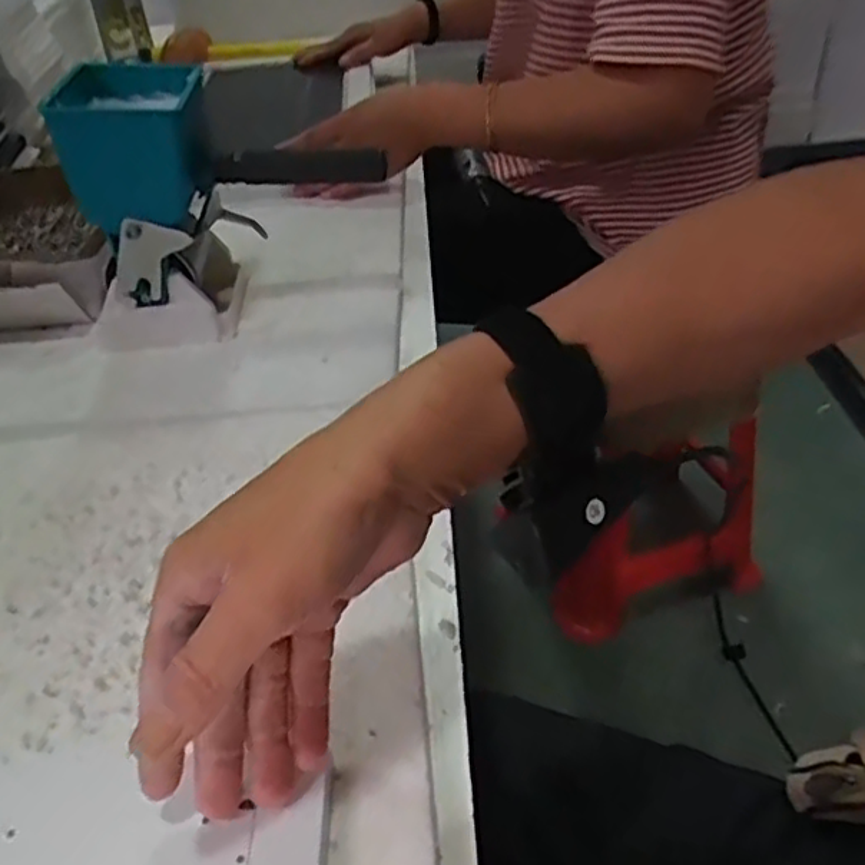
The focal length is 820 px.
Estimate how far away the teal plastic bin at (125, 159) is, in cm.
60.6
